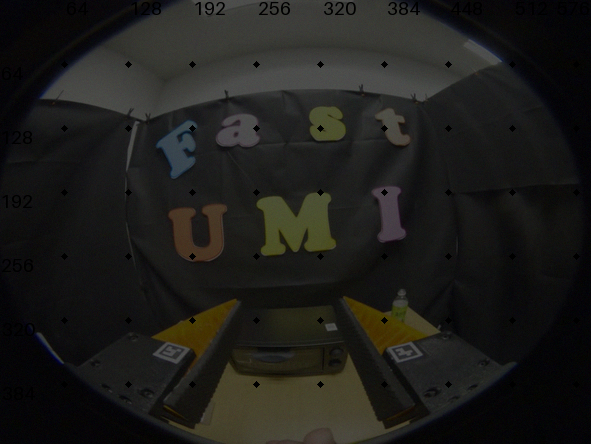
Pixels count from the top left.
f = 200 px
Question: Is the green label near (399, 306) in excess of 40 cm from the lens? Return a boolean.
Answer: true

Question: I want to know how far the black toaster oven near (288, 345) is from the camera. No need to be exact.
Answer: 43 cm

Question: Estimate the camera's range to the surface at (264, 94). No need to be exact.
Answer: 102 cm

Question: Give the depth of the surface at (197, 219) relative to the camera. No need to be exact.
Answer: 98 cm

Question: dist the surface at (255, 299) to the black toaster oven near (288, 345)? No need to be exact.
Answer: 54 cm

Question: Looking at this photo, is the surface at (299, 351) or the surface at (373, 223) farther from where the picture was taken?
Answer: the surface at (373, 223)

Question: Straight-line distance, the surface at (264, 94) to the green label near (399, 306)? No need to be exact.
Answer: 146 cm

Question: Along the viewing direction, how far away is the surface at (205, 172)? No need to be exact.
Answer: 101 cm

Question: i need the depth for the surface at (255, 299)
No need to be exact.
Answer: 94 cm

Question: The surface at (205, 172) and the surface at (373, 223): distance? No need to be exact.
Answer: 95 cm

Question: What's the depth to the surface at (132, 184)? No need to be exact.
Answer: 93 cm

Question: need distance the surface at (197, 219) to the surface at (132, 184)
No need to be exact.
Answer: 55 cm

